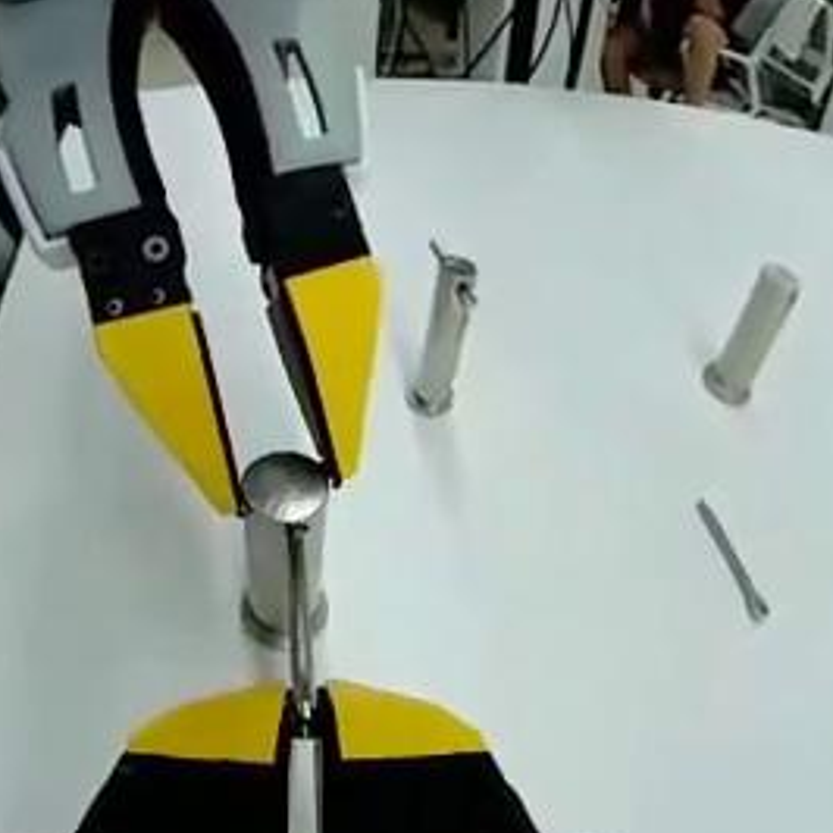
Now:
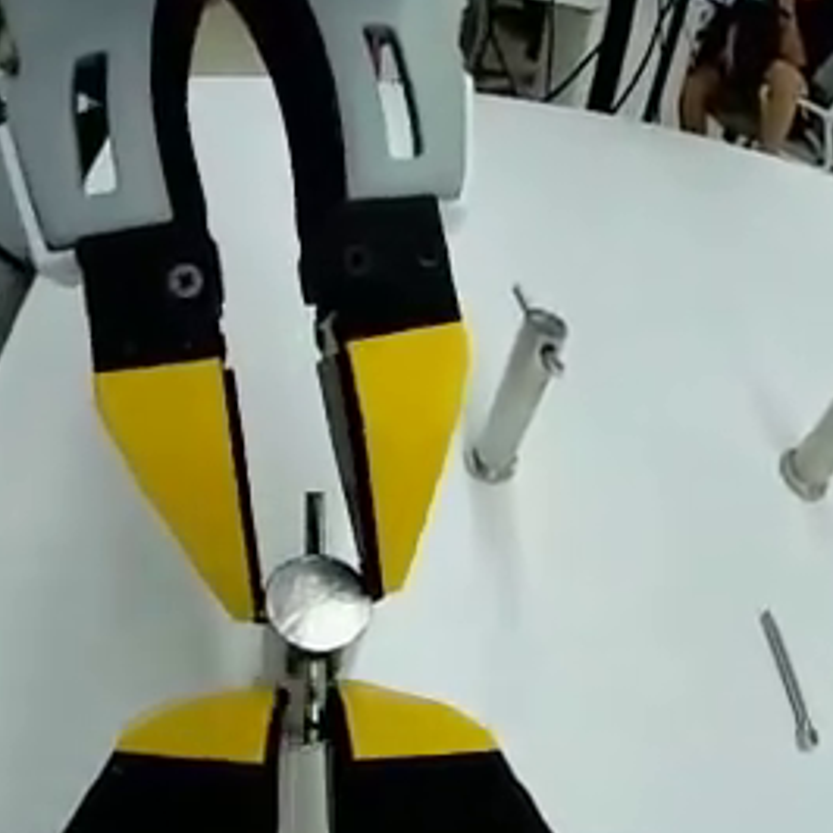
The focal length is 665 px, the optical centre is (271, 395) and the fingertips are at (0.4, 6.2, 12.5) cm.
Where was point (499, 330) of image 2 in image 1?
[416, 276]
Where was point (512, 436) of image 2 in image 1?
[445, 372]
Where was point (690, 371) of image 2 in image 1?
[607, 303]
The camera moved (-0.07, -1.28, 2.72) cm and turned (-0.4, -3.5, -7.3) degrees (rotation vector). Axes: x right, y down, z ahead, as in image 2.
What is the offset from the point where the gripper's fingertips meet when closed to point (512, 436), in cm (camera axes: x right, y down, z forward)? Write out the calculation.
Same point in image 1: (445, 372)
Lens distortion: small
With the camera's turn undone = (445, 372) rotated by (0.4, 3.5, 7.3) degrees = (491, 392)
Parallax in y = 392 - 436 = -44 px
Pixels from centre = 392 - 395 = -3 px
Depth = (focal length * move down - pixels from centre * move ahead) / parallax = (665 * (-1.28) - (-3) * 2.72) / (-44) = (-851.2 - (-8.16)) / (-44) = -843.04 / (-44) = 19.2 cm
Right of the camera ~ 7.3 cm
Down from the camera ~ 1.3 cm
Offset = (right, down, depth) - fingertips = (7.3, 1.3, 19.2) - (0.4, 6.2, 12.5) = (6.9, -4.9, 6.7) cm
Between the fingers? no
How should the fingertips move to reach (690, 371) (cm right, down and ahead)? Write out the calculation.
Same point in image 1: (607, 303)
Lens distortion: significant, but it mostly cancels in the depth
With the camera's turn undone = (607, 303) rotated by (0.4, 3.5, 7.3) degrees = (670, 343)
Parallax in y = 343 - 371 = -28 px
Pixels from centre = 343 - 395 = -52 px
Depth = (focal length * move down - pixels from centre * move ahead) / parallax = (665 * (-1.28) - (-52) * 2.72) / (-28) = (-851.2 - (-141.44)) / (-28) = -709.76 / (-28) = 25.3 cm
Right of the camera ~ 18.5 cm
Down from the camera ~ -1.1 cm
Offset = (right, down, depth) - fingertips = (18.5, -1.1, 25.3) - (0.4, 6.2, 12.5) = (18.1, -7.3, 12.8) cm
Between the fingers? no
